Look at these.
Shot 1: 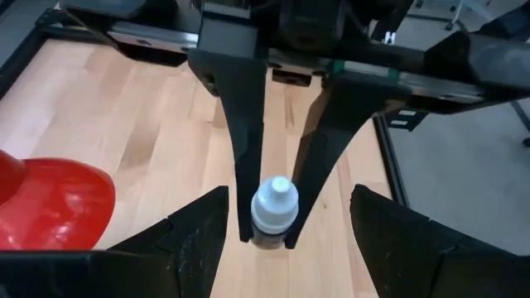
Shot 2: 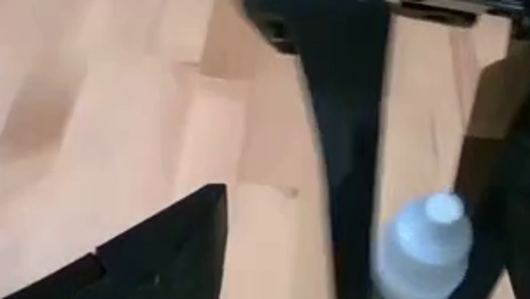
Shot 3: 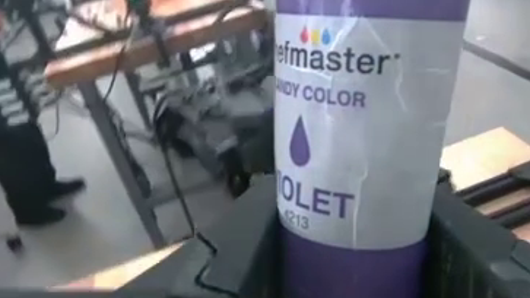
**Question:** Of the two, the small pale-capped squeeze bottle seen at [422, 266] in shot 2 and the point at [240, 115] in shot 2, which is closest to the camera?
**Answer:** the small pale-capped squeeze bottle seen at [422, 266] in shot 2

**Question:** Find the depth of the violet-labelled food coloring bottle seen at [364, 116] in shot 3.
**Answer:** 7.3 cm

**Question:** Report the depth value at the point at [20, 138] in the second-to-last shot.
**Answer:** 46.2 cm

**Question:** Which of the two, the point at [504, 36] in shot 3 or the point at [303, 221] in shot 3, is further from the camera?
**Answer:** the point at [504, 36] in shot 3

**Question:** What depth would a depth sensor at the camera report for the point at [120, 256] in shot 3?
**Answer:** 204.0 cm

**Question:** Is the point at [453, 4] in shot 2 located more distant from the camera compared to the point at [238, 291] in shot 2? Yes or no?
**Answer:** no

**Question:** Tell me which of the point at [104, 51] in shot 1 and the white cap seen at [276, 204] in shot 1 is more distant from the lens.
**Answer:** the point at [104, 51] in shot 1

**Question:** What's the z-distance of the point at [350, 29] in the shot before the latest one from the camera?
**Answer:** 11.0 cm

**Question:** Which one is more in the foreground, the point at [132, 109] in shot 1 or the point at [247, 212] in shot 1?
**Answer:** the point at [247, 212] in shot 1

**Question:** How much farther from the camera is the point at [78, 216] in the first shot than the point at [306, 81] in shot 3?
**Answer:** 14.7 cm

